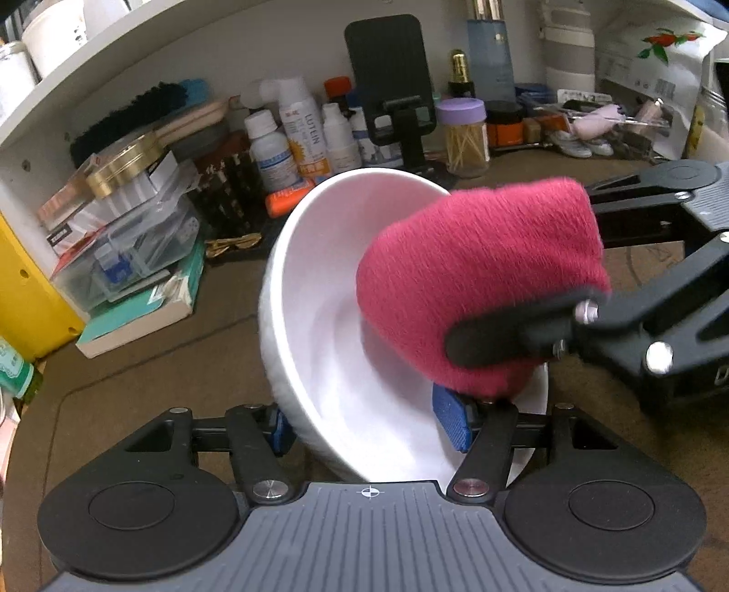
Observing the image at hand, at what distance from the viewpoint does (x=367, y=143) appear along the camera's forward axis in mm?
323

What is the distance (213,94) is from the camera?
31.2 centimetres

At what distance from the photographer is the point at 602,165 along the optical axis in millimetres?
286

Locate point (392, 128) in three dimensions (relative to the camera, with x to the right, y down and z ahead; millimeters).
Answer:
(19, -159, 272)

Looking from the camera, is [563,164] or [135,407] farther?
[563,164]

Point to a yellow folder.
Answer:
[23,296]

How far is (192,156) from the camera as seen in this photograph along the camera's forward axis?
11.54 inches

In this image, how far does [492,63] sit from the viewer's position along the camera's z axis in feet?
1.059

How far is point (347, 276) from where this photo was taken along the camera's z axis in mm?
137

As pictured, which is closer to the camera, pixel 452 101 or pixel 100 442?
pixel 100 442

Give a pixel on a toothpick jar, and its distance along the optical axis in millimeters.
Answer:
[464, 136], 279 millimeters

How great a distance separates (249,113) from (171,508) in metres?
0.377

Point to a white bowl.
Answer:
(318, 291)

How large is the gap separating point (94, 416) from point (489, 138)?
48.1cm

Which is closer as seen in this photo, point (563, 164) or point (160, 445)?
point (160, 445)

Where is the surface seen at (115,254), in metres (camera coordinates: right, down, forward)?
(-0.225, -0.047, 0.233)

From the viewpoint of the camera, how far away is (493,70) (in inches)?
12.93

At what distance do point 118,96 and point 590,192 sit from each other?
0.483 m

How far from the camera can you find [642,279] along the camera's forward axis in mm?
185

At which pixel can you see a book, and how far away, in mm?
(144,320), 245 mm

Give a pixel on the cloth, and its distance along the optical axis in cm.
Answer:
[482,273], 10.4 cm

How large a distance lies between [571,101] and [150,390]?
51.9cm

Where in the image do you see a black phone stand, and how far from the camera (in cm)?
(391, 82), 24.3 cm
